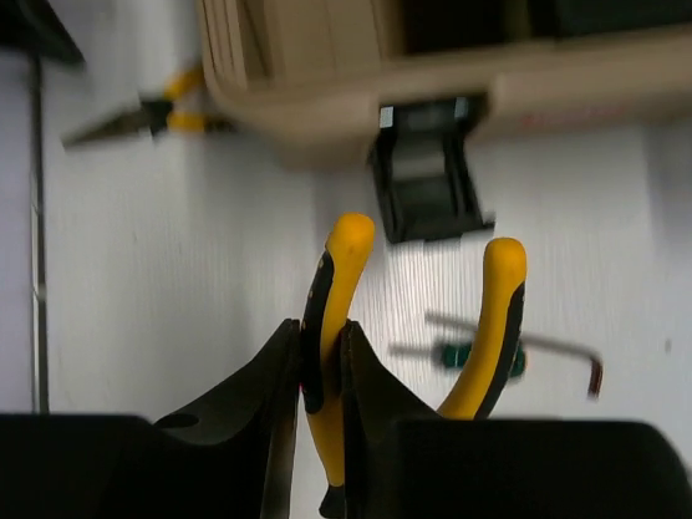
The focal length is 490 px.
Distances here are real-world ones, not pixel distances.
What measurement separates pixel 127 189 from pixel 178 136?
0.185 ft

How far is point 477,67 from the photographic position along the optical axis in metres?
0.213

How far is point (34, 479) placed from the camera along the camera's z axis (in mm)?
30

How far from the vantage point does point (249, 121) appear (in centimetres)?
21.0

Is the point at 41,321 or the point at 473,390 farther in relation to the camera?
the point at 41,321

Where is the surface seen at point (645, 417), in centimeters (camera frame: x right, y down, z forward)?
(23.6, 12.5, 37.7)

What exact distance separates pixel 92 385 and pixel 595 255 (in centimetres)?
40.0

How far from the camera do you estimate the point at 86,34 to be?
1.241ft

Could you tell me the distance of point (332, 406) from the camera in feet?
0.453

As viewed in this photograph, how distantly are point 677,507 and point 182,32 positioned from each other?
428 millimetres

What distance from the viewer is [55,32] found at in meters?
0.270

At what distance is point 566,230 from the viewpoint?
387mm

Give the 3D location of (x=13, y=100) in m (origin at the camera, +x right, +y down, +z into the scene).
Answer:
(-0.252, -0.120, 0.369)

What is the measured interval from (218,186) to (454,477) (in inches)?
14.40

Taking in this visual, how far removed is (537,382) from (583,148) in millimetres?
190

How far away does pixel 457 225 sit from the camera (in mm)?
240

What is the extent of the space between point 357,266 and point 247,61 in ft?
0.422

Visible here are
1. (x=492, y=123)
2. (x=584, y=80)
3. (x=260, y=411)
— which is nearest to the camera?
(x=260, y=411)

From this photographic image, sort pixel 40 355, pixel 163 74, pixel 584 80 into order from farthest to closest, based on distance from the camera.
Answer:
pixel 163 74 → pixel 40 355 → pixel 584 80

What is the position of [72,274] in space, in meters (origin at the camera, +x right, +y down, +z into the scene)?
(-0.205, 0.011, 0.363)

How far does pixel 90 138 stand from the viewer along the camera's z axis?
0.369 meters

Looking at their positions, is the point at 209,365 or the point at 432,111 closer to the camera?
the point at 432,111

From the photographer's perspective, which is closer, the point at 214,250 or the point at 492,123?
the point at 492,123
